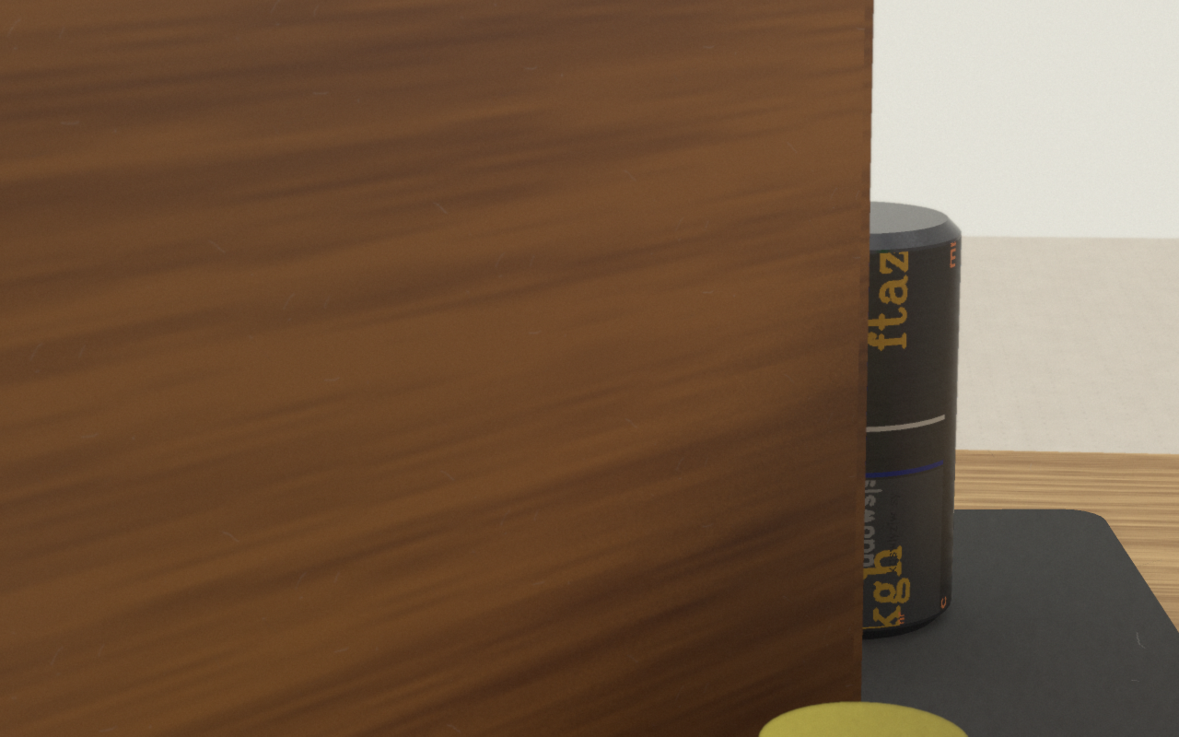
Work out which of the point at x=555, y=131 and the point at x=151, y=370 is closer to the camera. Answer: the point at x=151, y=370
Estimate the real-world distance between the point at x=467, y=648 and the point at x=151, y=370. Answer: around 106 millimeters
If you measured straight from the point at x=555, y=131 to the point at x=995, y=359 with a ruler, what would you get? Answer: around 3575 millimeters
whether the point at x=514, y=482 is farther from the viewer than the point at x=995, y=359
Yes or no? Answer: no
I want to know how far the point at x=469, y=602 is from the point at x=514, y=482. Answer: around 27 millimeters
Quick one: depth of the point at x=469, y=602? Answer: around 488 millimeters
